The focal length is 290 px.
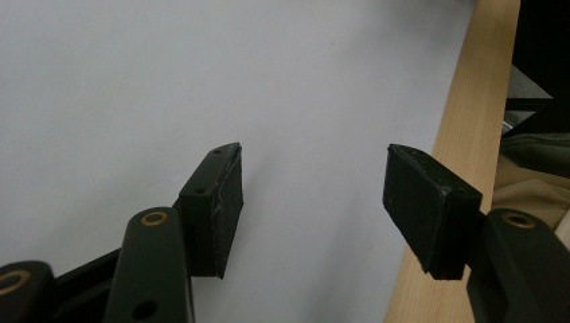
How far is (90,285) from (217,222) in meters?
0.030

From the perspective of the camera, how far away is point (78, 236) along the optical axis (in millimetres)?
122

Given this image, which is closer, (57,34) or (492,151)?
(57,34)

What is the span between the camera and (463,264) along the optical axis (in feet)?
0.253

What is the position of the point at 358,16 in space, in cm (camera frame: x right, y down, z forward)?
(5.5, -11.0, 22.0)

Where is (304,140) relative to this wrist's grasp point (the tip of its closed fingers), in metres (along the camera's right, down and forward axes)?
(0.001, -0.014, 0.058)

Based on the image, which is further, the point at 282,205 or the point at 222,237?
the point at 282,205

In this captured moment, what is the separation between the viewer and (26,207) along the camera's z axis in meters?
0.119

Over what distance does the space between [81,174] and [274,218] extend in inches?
3.60

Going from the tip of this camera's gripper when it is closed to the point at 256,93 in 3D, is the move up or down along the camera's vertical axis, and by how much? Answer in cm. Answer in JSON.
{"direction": "up", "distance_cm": 4.2}

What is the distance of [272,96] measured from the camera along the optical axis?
173 millimetres

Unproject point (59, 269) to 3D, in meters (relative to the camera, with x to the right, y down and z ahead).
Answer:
(-0.091, 0.044, 0.117)

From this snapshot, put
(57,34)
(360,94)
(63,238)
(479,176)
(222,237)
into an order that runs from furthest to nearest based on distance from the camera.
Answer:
(479,176)
(360,94)
(57,34)
(63,238)
(222,237)

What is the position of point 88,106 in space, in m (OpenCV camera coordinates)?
(-0.095, -0.026, 0.139)

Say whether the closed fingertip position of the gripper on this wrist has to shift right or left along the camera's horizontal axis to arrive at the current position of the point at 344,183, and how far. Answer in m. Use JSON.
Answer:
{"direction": "right", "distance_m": 0.025}

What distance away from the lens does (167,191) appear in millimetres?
138

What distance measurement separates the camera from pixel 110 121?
0.460 feet

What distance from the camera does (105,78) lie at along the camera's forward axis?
0.146m

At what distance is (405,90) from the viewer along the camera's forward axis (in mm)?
209

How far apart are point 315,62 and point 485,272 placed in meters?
0.156

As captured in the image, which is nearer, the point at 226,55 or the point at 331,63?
the point at 226,55

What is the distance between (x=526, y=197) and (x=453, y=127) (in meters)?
0.085

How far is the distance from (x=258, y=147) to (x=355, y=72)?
9.1 centimetres

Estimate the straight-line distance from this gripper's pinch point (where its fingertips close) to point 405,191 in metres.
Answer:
0.035

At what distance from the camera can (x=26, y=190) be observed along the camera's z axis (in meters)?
0.121

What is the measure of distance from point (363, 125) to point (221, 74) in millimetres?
93

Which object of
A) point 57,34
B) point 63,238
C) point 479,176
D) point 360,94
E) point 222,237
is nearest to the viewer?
point 222,237
